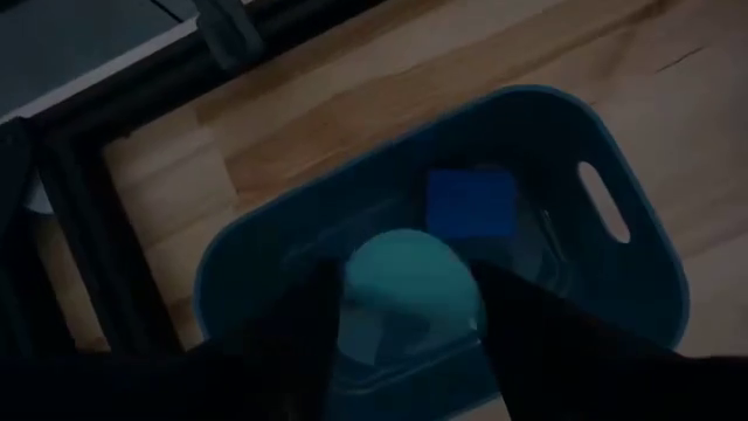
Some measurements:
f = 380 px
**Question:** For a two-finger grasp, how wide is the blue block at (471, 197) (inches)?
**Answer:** 1.5in

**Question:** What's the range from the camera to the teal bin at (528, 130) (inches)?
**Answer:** 5.9in

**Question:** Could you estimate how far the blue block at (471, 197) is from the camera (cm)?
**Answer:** 16.3cm

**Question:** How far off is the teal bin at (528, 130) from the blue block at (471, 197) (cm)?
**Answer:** 3.5cm

